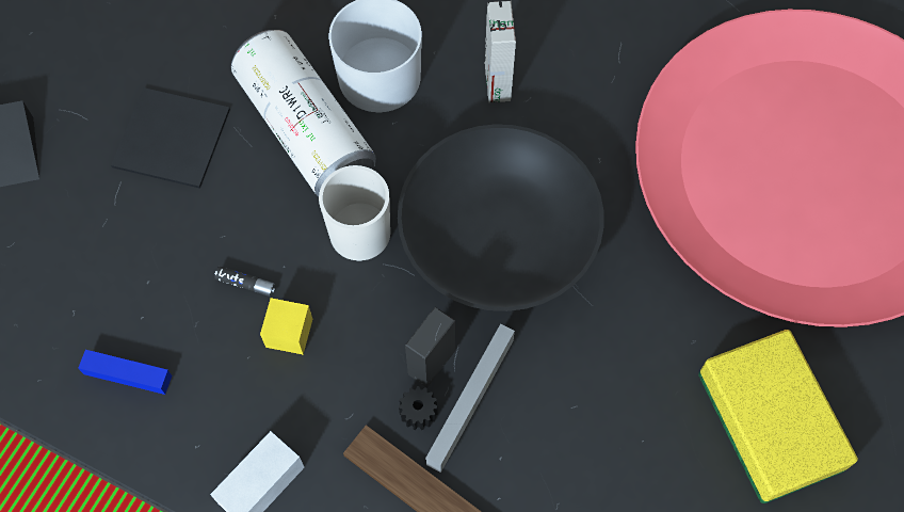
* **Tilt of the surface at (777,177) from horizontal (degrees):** 0°
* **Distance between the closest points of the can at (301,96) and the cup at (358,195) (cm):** 0.6cm
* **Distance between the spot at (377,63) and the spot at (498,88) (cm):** 10.1cm
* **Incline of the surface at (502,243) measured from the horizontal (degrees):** 0°
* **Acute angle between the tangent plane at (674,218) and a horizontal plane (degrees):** 25°
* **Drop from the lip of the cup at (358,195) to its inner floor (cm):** 5.3cm
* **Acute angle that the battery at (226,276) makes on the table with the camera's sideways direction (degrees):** 18°
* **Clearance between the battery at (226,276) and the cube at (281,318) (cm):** 1.1cm
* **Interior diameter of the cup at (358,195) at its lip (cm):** 4.5cm
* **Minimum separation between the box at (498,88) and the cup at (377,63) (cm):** 5.0cm
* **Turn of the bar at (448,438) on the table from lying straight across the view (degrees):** 62°
